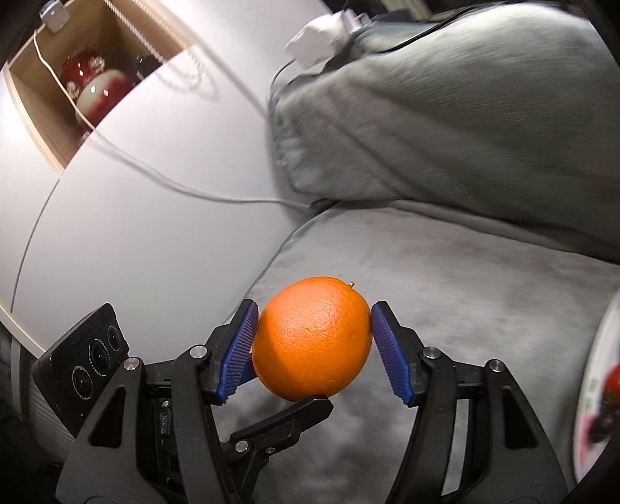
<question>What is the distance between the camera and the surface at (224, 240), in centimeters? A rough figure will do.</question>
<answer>38 cm or so.</answer>
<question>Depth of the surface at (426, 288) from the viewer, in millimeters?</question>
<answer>212 mm, roughly.</answer>
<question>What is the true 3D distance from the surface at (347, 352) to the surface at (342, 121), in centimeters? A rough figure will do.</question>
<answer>Roughly 24 cm.</answer>
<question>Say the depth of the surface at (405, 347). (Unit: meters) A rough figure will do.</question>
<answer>Maybe 0.08 m.</answer>
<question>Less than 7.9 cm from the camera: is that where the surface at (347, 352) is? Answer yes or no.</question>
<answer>No</answer>
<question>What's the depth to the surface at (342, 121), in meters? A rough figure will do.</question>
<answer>0.24 m, roughly.</answer>
